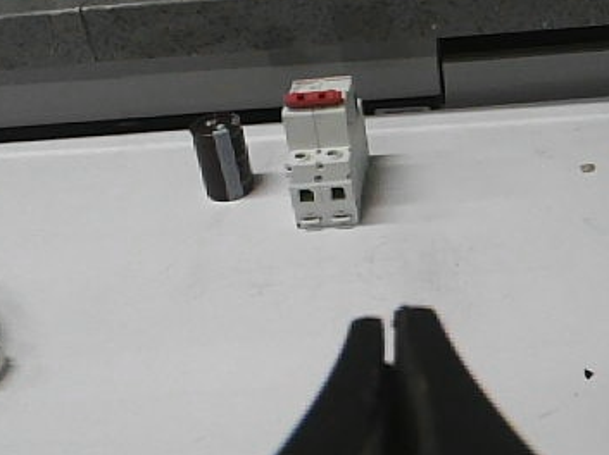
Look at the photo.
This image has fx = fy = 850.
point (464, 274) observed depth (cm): 41.8
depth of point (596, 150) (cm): 49.4
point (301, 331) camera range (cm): 40.4
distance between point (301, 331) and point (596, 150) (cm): 21.9
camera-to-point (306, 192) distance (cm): 45.9
